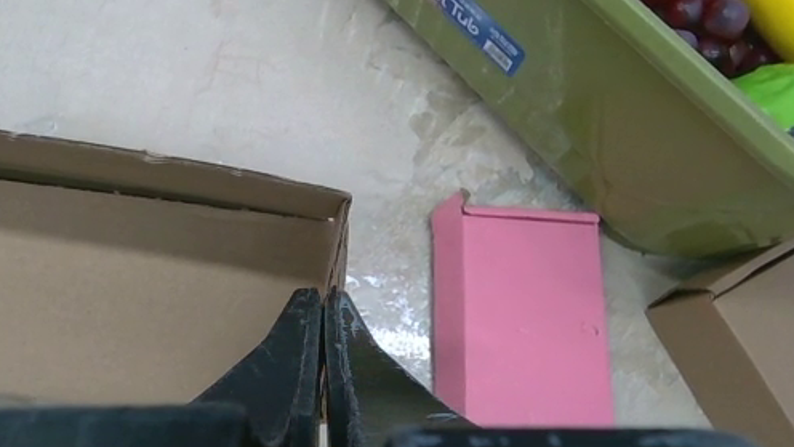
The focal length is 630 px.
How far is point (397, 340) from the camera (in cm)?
36.0
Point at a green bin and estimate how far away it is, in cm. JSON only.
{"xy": [687, 170], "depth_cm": 27.3}
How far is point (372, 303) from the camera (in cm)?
36.5
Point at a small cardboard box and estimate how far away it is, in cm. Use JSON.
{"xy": [743, 329], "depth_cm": 31.2}
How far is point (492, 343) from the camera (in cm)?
33.6
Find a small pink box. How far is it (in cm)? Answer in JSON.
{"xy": [519, 321], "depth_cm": 34.0}
